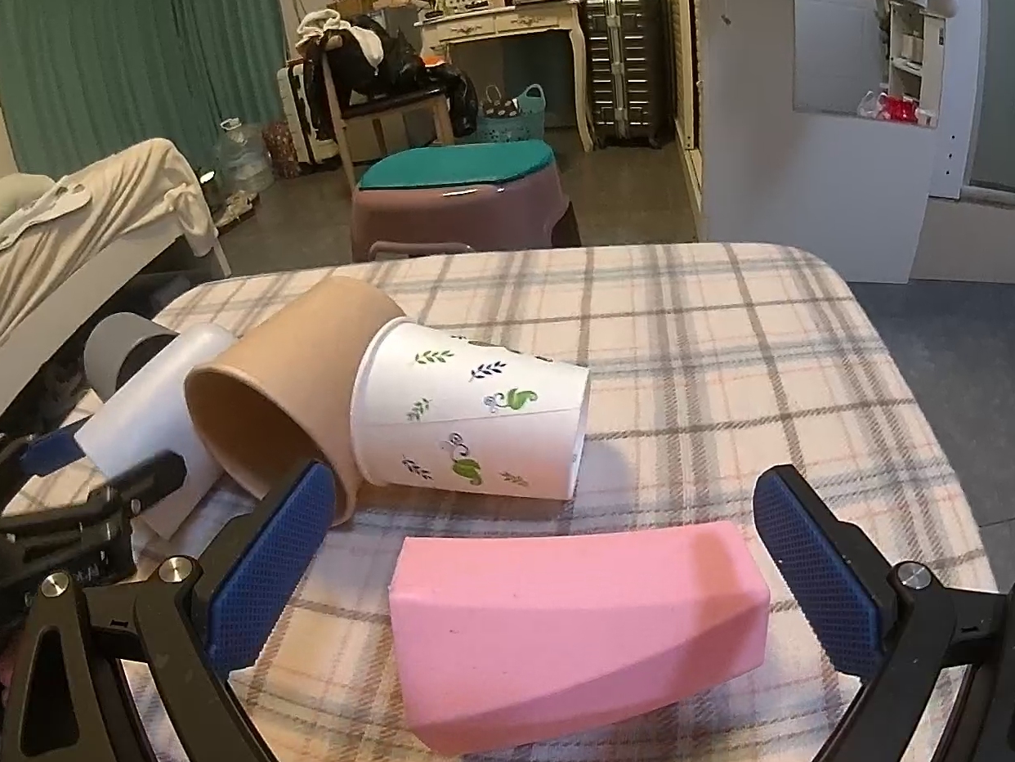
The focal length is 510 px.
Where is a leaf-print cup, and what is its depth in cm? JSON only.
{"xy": [444, 413], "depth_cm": 17.1}
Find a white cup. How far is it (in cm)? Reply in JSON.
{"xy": [145, 420], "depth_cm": 17.4}
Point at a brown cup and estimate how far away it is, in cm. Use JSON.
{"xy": [290, 383], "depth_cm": 16.4}
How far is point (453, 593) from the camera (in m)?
0.106
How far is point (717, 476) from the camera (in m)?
0.198
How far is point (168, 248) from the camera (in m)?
1.553
